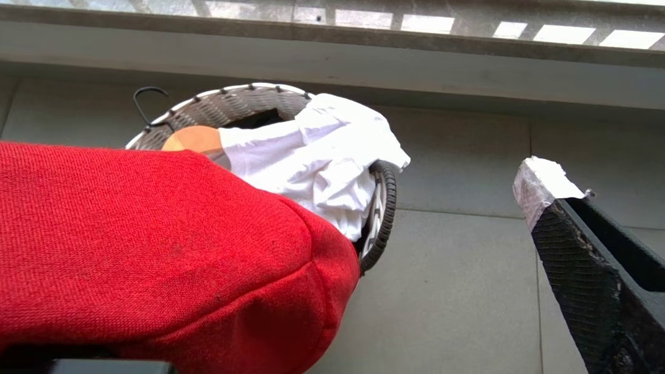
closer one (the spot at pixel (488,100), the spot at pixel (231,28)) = spot at pixel (231,28)
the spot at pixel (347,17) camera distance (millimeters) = 674
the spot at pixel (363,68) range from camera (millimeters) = 792
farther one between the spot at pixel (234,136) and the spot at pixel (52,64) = spot at pixel (52,64)
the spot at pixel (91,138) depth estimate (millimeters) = 925
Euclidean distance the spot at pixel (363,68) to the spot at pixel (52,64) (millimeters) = 697
